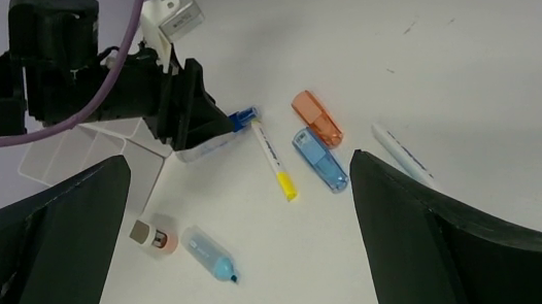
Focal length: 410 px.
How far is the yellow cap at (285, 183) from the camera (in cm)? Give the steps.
Physical size ≈ 3.2 cm
Opposite edges: (280, 172), (293, 198)
Size in pixels = sqrt((293 - 280)^2 + (198 - 172)^2) = 29 px
Distance = focal length * physical size / size in pixels = 410 * 3.2 / 29 = 45.2 cm
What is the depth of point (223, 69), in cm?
62.3
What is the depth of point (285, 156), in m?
0.457
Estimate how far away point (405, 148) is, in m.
0.370
